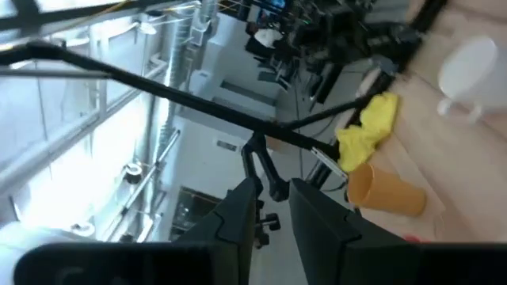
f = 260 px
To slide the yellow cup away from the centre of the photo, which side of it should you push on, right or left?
left
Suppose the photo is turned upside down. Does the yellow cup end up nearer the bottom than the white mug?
no
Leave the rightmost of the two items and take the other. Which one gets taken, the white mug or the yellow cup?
the yellow cup
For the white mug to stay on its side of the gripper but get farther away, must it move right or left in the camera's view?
right
